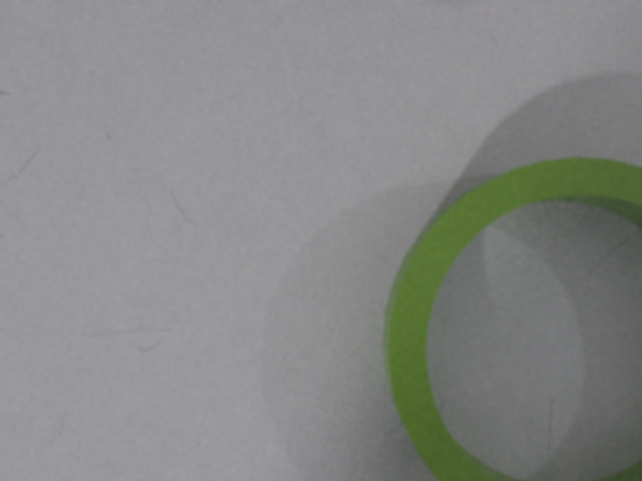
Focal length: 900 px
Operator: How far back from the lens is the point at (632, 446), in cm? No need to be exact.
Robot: I'd estimate 24 cm.
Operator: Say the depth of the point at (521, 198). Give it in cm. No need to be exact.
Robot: I'd estimate 22 cm.
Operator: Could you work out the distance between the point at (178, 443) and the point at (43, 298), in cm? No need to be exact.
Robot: I get 5 cm.
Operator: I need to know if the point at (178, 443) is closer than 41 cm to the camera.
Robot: yes
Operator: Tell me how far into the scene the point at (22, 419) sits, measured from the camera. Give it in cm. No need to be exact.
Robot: The point at (22, 419) sits about 24 cm away.
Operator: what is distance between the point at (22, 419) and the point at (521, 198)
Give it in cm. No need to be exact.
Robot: It's about 14 cm.
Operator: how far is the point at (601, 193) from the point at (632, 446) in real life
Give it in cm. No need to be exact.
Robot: Somewhere around 7 cm.
